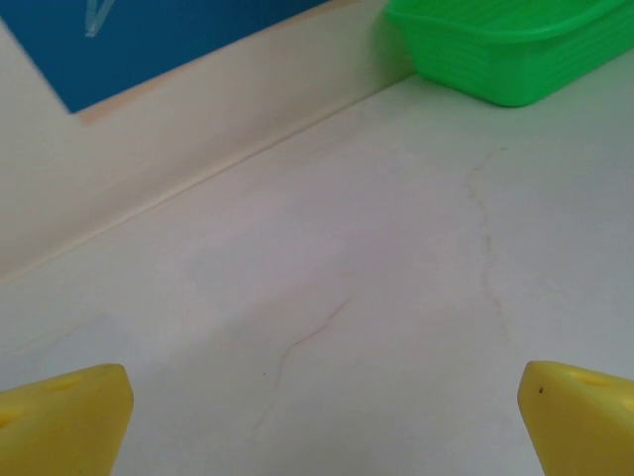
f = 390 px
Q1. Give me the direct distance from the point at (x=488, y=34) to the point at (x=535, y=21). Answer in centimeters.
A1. 28.9 cm

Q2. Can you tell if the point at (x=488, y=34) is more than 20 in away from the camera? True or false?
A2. false

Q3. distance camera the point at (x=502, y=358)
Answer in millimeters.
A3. 246 mm

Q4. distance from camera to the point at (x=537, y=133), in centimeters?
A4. 40.1 cm

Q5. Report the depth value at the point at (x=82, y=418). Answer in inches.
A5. 3.1 in

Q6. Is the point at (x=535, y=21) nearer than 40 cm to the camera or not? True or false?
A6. false

